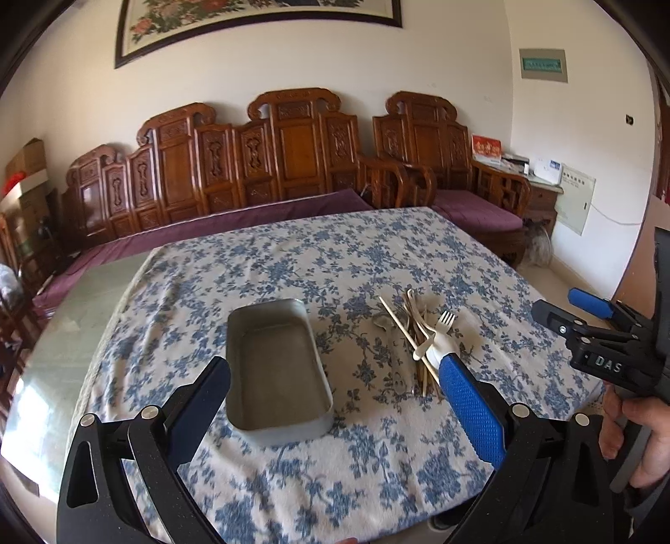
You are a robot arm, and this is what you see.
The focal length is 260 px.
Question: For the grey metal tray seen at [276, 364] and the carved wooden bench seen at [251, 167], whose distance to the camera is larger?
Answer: the carved wooden bench

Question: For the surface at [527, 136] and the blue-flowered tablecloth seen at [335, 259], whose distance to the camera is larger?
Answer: the surface at [527, 136]

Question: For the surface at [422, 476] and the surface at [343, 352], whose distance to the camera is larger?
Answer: the surface at [343, 352]

